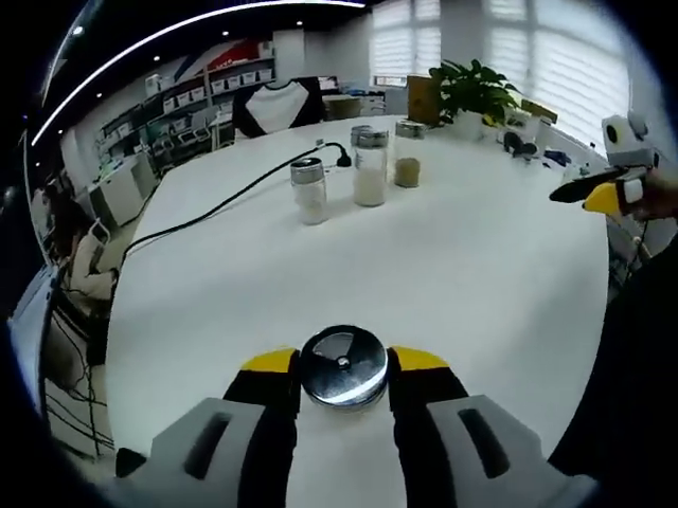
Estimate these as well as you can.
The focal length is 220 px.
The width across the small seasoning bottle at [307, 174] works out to 41 mm.
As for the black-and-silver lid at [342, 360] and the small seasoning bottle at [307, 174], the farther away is the small seasoning bottle.
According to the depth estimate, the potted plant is 588 mm from the camera.
